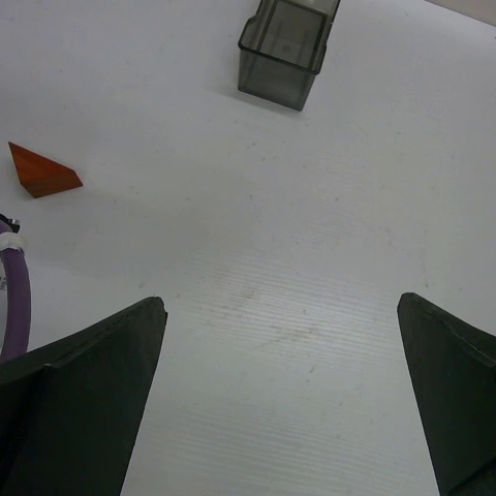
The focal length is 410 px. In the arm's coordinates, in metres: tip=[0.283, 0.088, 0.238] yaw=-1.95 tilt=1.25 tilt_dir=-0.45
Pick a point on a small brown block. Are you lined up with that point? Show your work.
Small brown block: pixel (41, 176)
Where the gripper would land if it went straight down: (239, 363)
Error right in the image ≈ -0.170 m
Error up in the image ≈ 0.143 m
Image right, in the arm's axes = (cos(yaw), sin(yaw)) = (cos(-1.95), sin(-1.95)) = (-0.370, -0.929)
Image up, in the arm's axes = (-sin(yaw), cos(yaw)) = (0.929, -0.370)
Move = error right × image right + error up × image up = -0.170 × (-0.370, -0.929) + 0.143 × (0.929, -0.370) = (0.196, 0.105) m
Goal = tip + move = (0.283, 0.088) + (0.196, 0.105) = (0.479, 0.193) m
Distance to move = √(0.196² + 0.105²) = 0.222 m
Lined up (within 0.02 m)? 0.222 ≥ 0.02, so no
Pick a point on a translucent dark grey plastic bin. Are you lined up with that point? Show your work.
Translucent dark grey plastic bin: pixel (283, 40)
Where the gripper would land if it went straight down: (239, 363)
Error right in the image ≈ 0.033 m
Error up in the image ≈ 0.338 m
Image right, in the arm's axes = (cos(yaw), sin(yaw)) = (cos(-1.95), sin(-1.95)) = (-0.370, -0.929)
Image up, in the arm's axes = (-sin(yaw), cos(yaw)) = (0.929, -0.370)
Move = error right × image right + error up × image up = 0.033 × (-0.370, -0.929) + 0.338 × (0.929, -0.370) = (0.302, -0.156) m
Goal = tip + move = (0.283, 0.088) + (0.302, -0.156) = (0.585, -0.068) m
Distance to move = √(0.302² + (-0.156)²) = 0.340 m
Lined up (within 0.02 m)? 0.340 ≥ 0.02, so no
